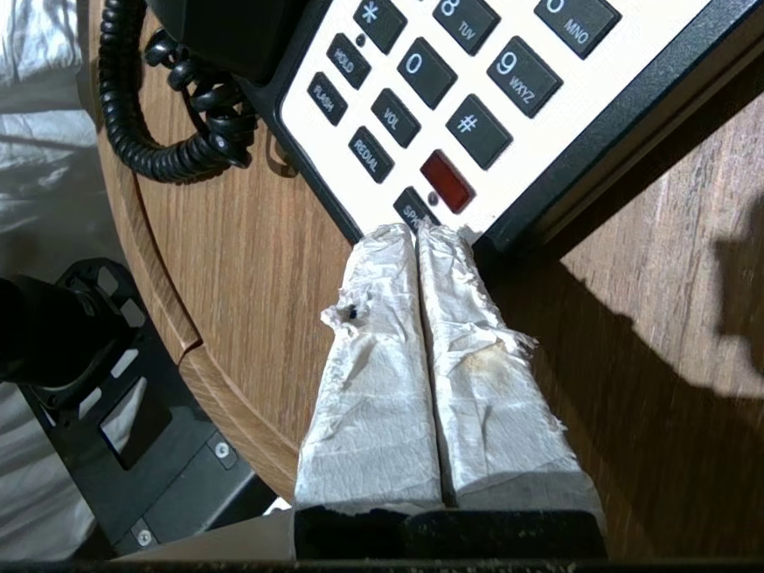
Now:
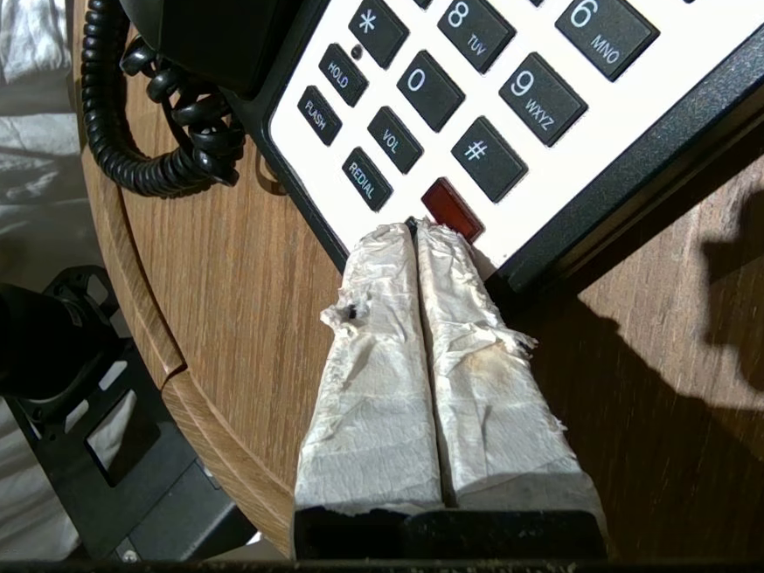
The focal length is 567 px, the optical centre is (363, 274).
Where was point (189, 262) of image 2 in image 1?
[203, 243]
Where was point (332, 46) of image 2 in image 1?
[338, 36]
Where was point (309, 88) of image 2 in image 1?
[318, 74]
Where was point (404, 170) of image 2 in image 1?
[404, 145]
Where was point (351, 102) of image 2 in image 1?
[356, 85]
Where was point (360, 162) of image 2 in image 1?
[365, 139]
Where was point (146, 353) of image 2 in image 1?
[163, 330]
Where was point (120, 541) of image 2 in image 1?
[135, 522]
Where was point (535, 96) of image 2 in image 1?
[518, 74]
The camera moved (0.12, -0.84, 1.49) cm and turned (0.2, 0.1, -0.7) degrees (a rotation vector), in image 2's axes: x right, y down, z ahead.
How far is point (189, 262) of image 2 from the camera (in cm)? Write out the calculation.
Match in image 1: (203, 243)
Lens distortion: small
Without the rotation = (203, 243) rotated by (-0.2, -0.1, 0.7) degrees = (202, 243)
Shift in y = 243 - 262 = -19 px
Pixels from centre = 243 - 274 = -31 px
Depth = (focal length * move down - pixels from centre * move ahead) / shift = (567 * (-0.84) - (-31) * 1.49) / (-19) = (-476.28 - (-46.19)) / (-19) = -430.09 / (-19) = 22.6 cm
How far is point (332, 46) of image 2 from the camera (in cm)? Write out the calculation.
Match in image 1: (338, 36)
Lens distortion: small
Without the rotation = (338, 36) rotated by (-0.2, -0.1, 0.7) degrees = (340, 38)
Shift in x = 340 - 332 = 8 px, too small to triangulate
Estimated depth: about 13.3 cm
